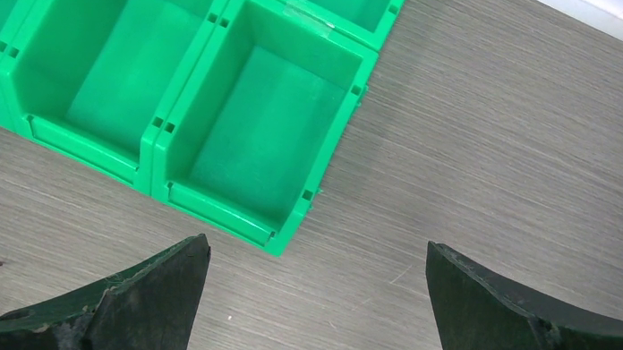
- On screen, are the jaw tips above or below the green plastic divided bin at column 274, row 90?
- The jaw tips appear below the green plastic divided bin at column 274, row 90 in the image.
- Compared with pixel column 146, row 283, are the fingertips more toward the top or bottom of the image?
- The fingertips are closer to the top edge than pixel column 146, row 283.
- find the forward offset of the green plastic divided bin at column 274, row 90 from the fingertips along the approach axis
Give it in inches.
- 9.3 in ahead.
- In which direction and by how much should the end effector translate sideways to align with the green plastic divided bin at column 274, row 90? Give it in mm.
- My estimate is 44 mm to the left.
